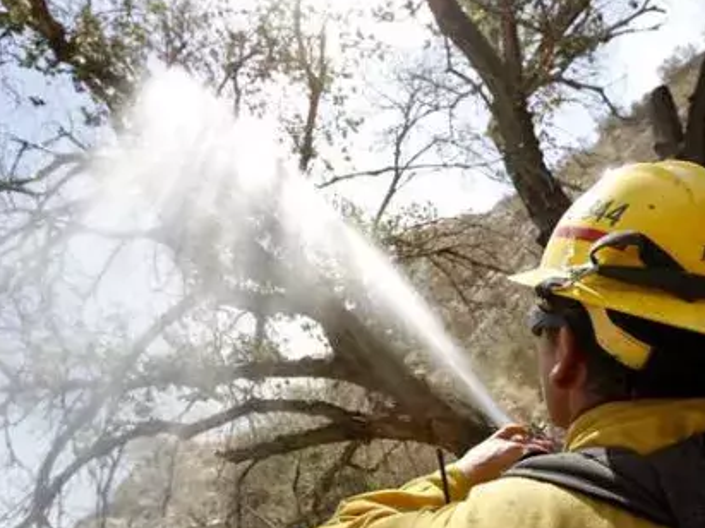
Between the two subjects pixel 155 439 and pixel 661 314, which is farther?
pixel 155 439

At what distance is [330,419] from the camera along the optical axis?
367 centimetres

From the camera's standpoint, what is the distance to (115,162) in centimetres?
287

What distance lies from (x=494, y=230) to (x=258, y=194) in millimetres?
1274

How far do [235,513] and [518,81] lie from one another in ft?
7.30

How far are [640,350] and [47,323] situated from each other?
6.72 feet

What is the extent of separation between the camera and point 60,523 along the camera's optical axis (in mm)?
2635

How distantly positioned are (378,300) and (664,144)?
4.44 feet

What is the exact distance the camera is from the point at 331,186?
11.1 ft

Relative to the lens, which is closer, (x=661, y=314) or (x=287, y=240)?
(x=661, y=314)

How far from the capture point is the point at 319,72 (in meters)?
3.48

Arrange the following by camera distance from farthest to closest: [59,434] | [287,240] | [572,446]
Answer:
[287,240], [59,434], [572,446]

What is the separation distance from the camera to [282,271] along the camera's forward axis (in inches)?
123

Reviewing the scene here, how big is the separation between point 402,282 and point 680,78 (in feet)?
5.04

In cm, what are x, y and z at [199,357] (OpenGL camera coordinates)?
(-58, -36, -304)

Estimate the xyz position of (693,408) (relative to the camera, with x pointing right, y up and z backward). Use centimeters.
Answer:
(42, -18, -98)

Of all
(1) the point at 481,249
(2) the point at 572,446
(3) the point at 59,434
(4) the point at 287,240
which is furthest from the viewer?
(1) the point at 481,249

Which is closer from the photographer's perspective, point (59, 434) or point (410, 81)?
point (59, 434)

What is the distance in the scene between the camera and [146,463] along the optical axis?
2.95 metres

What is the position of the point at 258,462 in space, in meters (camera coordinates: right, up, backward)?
(-0.42, -0.89, -3.54)

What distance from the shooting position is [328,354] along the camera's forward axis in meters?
3.52

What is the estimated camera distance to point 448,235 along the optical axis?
3.76 metres

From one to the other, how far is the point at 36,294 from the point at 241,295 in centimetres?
78
